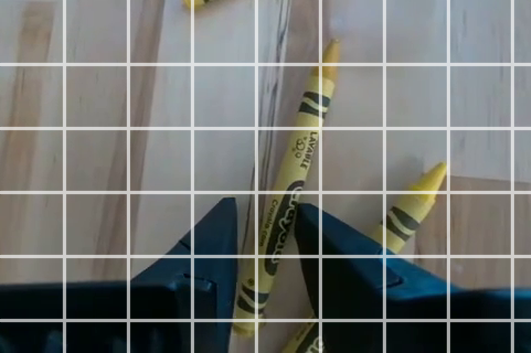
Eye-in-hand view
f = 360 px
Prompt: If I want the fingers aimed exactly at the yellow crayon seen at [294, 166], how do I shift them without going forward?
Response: That's 0.005 metres right and 0.016 metres up.

